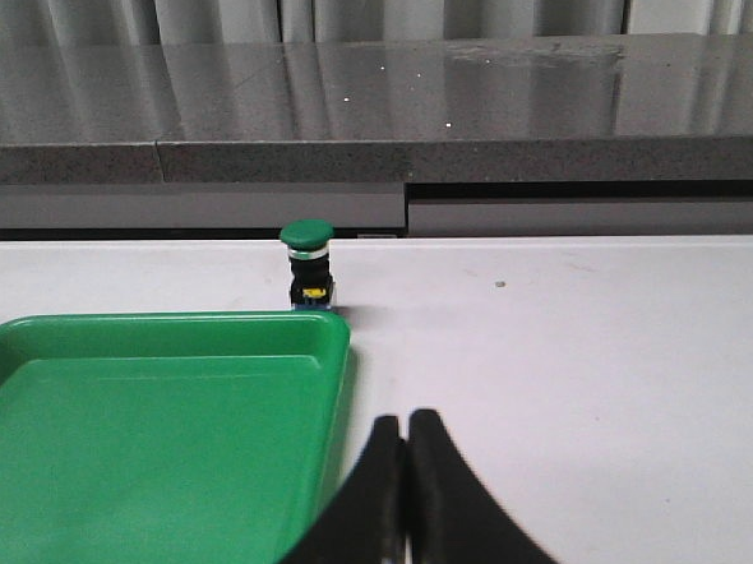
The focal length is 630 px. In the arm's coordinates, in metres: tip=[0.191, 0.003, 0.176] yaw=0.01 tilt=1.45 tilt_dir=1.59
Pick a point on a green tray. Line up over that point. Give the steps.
Green tray: pixel (164, 438)
Going straight down, the gripper lands: below the picture
Offset right in the picture ~ -0.153 m
Offset up in the picture ~ 0.202 m
Picture right, in the arm's axes = (cos(yaw), sin(yaw)) = (cos(0.01), sin(0.01)) = (1.000, 0.010)
Picture up, in the arm's axes = (-sin(yaw), cos(yaw)) = (-0.010, 1.000)
Move = offset right * picture right + offset up * picture up = -0.153 * (1.000, 0.010) + 0.202 * (-0.010, 1.000) = (-0.155, 0.200) m
Goal = tip + move = (0.191, 0.003) + (-0.155, 0.200) = (0.036, 0.203) m
Length of the move = sqrt((-0.155)**2 + 0.200**2) = 0.253 m
Lined up before moving (within 0.02 m)? 0.253 >= 0.02, so no
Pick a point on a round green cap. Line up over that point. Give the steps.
Round green cap: pixel (308, 234)
Going straight down, the gripper lands: below the picture
Offset right in the picture ~ -0.075 m
Offset up in the picture ~ 0.319 m
Picture right, in the arm's axes = (cos(yaw), sin(yaw)) = (cos(0.01), sin(0.01)) = (1.000, 0.010)
Picture up, in the arm's axes = (-sin(yaw), cos(yaw)) = (-0.010, 1.000)
Move = offset right * picture right + offset up * picture up = -0.075 * (1.000, 0.010) + 0.319 * (-0.010, 1.000) = (-0.078, 0.318) m
Goal = tip + move = (0.191, 0.003) + (-0.078, 0.318) = (0.113, 0.321) m
Length of the move = sqrt((-0.078)**2 + 0.318**2) = 0.327 m
Lined up before moving (within 0.02 m)? 0.327 >= 0.02, so no
